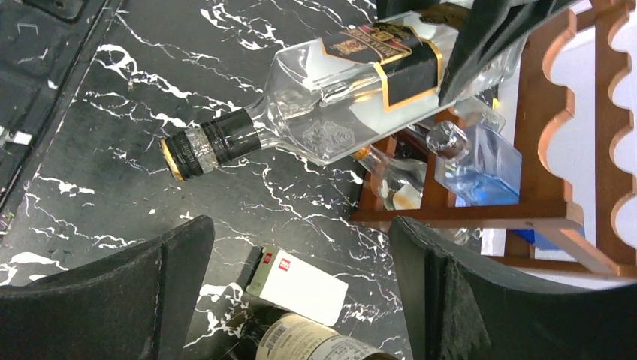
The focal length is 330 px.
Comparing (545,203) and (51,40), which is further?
(51,40)

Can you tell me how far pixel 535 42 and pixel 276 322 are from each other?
0.401 meters

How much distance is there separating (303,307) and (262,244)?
87 mm

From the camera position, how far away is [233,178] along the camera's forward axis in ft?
1.241

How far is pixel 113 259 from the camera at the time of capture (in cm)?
8.9

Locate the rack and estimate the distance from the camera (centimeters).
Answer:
(530,135), 30.9 centimeters

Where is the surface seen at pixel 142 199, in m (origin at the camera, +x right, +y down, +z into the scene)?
(-0.175, 0.016, 0.321)

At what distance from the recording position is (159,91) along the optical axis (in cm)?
34.1

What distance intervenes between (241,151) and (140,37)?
0.782 ft

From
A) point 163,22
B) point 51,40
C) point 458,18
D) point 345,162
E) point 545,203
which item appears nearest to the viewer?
point 458,18

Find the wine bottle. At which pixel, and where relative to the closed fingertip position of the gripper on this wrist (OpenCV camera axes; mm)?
[345, 82], offset (24, -78, 46)

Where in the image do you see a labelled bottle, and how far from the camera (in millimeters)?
(323, 341), 270 millimeters

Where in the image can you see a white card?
(300,285)

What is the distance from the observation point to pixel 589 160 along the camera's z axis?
0.595 m

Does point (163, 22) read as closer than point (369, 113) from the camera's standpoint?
No

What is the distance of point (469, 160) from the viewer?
32.9cm

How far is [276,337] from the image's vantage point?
306mm

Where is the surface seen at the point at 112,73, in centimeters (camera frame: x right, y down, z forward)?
(-20.4, -10.8, 31.8)

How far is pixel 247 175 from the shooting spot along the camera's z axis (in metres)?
0.388

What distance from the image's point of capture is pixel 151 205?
32.5cm

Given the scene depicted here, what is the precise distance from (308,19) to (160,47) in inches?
8.53
